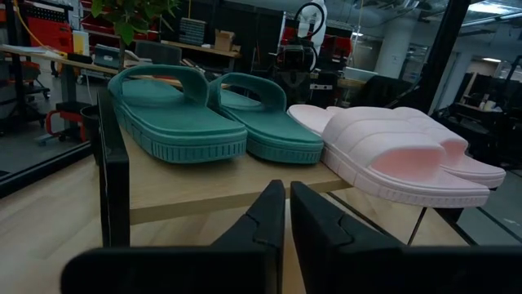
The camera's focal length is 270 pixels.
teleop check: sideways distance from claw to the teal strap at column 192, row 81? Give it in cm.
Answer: Estimate: 9.4 cm left.
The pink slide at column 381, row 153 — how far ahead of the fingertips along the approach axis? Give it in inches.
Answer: Approx. 4.2 in.
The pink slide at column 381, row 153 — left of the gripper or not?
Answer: no
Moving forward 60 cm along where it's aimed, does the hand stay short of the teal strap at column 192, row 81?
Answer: no
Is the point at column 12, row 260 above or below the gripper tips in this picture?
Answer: The point at column 12, row 260 appears below the gripper tips in the picture.
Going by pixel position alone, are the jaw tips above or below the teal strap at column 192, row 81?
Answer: In the camera image, the jaw tips are below the teal strap at column 192, row 81.
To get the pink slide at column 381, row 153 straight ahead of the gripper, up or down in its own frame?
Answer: It's down in the gripper's frame.
